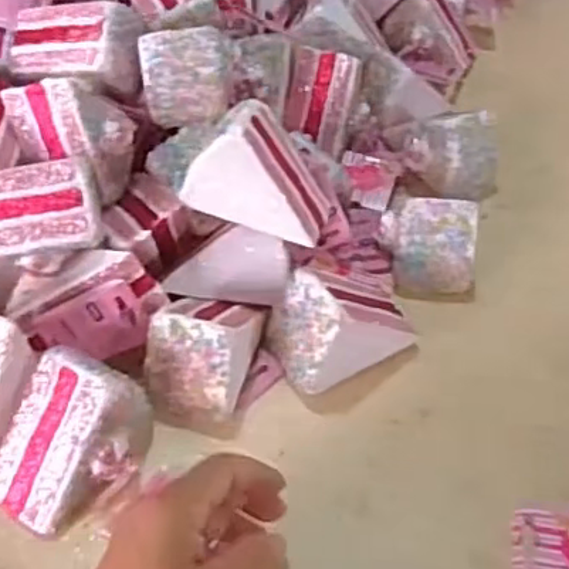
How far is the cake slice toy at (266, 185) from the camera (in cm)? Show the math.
Opposite edges: (194, 158), (335, 214)
Real size ≈ 9.2 cm
Apparent size = sqrt((335 - 194)^2 + (214 - 158)^2) = 152 px
Focal length ≈ 820 px
Depth = focal length * real size / apparent size = 820 * 9.2 / 152 = 49.6 cm
